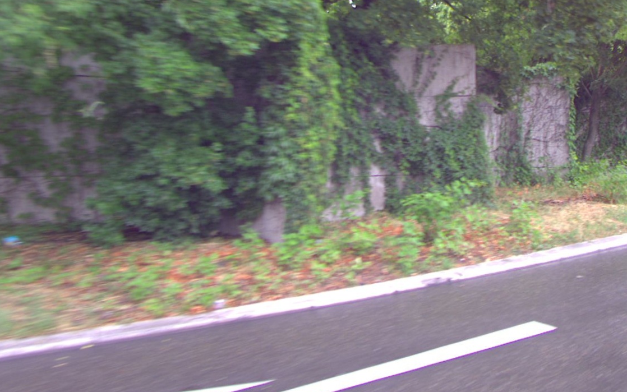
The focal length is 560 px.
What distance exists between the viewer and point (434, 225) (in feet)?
25.6

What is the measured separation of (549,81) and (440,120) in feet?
16.6

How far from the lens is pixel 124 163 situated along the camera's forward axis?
7.37 meters

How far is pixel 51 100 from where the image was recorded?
8.65 m

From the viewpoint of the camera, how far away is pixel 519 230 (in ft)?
28.1

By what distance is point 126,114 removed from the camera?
8.52 metres

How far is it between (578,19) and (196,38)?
6.40 m

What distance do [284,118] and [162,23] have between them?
5.76ft

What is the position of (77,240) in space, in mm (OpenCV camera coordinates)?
(-3007, 537, 7422)

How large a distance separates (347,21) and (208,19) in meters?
3.57

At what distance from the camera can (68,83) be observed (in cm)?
870

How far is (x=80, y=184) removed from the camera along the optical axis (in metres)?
8.97

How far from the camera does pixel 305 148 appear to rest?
704 centimetres

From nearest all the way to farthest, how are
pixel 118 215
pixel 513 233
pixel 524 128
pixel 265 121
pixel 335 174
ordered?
pixel 265 121 < pixel 118 215 < pixel 513 233 < pixel 335 174 < pixel 524 128

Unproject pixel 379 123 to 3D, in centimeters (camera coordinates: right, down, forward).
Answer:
(125, -131, 1038)

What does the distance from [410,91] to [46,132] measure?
6368 millimetres

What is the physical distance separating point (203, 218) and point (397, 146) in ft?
14.7

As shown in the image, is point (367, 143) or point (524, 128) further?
point (524, 128)

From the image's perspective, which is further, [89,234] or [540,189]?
[540,189]

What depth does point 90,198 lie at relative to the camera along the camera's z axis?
22.9 ft

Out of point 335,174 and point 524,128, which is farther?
point 524,128

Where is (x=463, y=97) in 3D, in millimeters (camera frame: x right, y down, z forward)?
(2953, -1845, 10643)

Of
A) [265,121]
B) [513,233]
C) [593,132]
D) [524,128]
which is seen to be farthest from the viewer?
[593,132]
